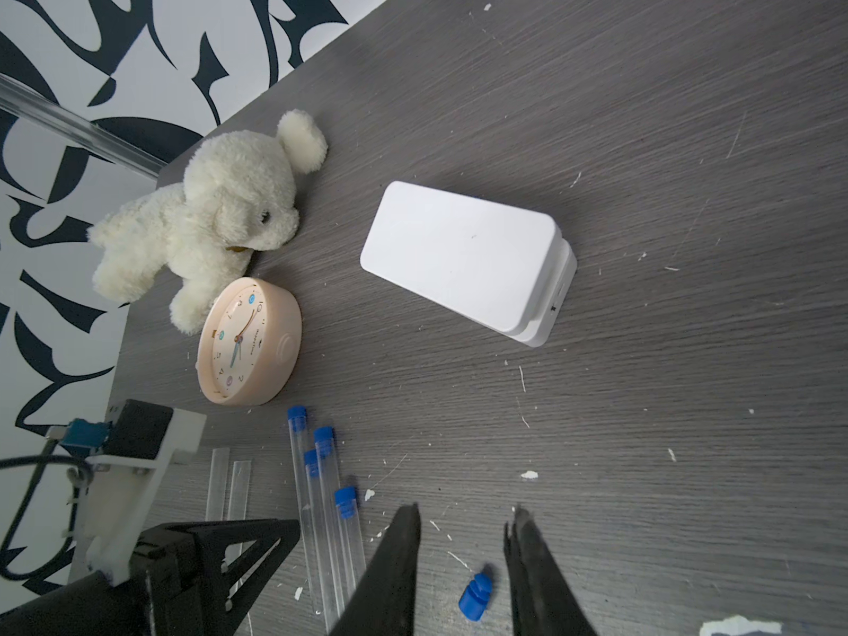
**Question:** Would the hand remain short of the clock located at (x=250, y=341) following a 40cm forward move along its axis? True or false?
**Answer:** false

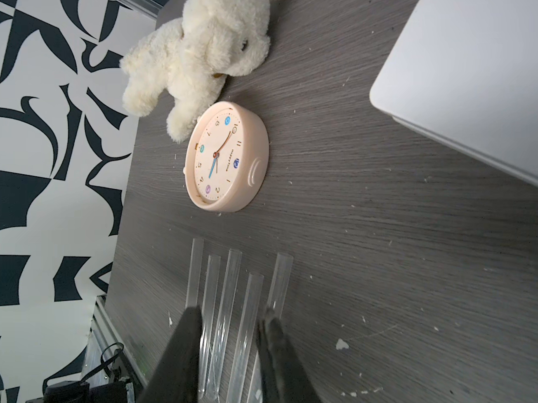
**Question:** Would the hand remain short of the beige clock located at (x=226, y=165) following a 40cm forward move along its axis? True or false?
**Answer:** false

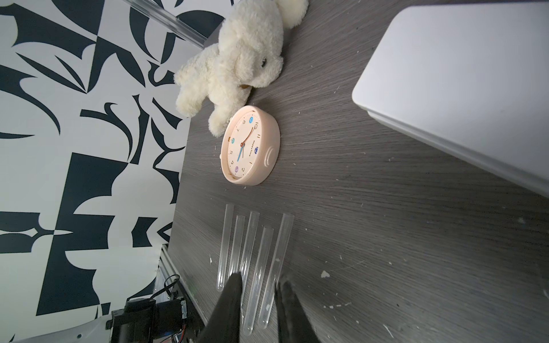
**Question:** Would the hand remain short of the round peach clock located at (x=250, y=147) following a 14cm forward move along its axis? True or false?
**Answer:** true

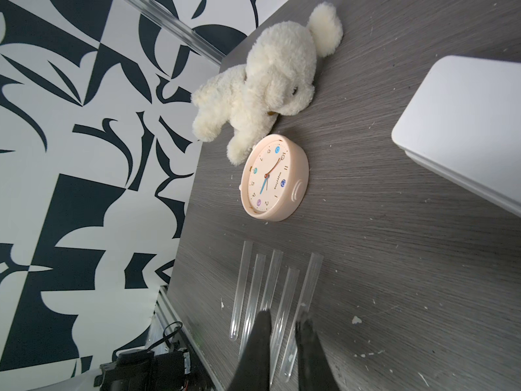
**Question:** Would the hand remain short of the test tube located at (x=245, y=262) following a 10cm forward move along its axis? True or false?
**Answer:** true

